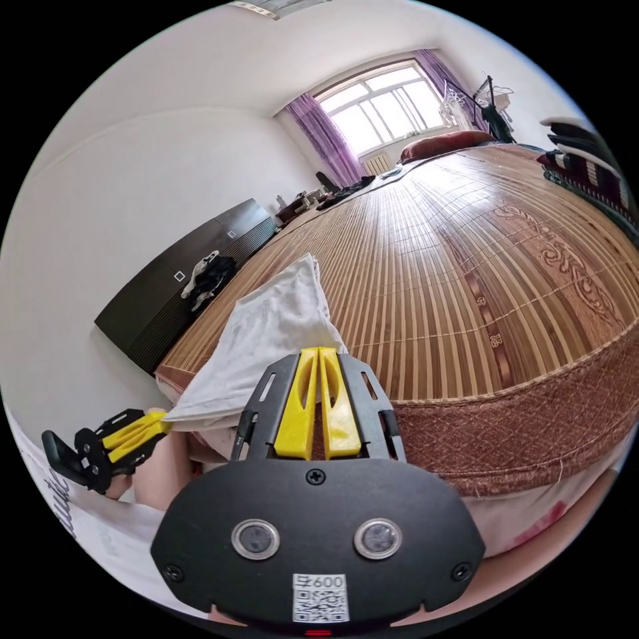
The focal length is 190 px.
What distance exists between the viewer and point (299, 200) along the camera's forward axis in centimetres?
249.5

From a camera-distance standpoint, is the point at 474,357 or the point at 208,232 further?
the point at 208,232

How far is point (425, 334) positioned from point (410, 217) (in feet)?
1.216

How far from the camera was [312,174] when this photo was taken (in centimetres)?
383.1

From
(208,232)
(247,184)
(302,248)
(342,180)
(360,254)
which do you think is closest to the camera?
(360,254)

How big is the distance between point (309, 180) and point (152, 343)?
4576mm

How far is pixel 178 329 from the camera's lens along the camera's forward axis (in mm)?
1361

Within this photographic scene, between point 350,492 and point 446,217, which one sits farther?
point 446,217

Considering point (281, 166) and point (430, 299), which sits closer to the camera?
point (430, 299)

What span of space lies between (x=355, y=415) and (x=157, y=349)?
175.9 cm

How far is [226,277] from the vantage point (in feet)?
4.336

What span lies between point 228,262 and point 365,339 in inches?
57.20

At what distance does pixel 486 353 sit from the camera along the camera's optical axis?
12.0 centimetres

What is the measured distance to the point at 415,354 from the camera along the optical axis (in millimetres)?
168

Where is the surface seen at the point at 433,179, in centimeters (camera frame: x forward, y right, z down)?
(46.6, 40.9, -53.2)

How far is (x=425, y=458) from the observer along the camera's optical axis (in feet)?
0.336

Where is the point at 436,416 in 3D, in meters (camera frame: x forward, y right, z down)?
(0.119, 0.091, 0.068)

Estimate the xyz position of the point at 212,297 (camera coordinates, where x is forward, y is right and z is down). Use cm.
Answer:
(126.8, -80.1, -23.1)

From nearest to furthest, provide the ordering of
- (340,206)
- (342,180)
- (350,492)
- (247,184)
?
(350,492)
(340,206)
(247,184)
(342,180)

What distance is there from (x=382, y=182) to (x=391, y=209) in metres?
0.829

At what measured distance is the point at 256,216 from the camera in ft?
7.632

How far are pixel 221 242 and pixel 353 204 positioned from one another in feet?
5.514

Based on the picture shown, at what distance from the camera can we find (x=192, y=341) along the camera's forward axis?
2.528ft
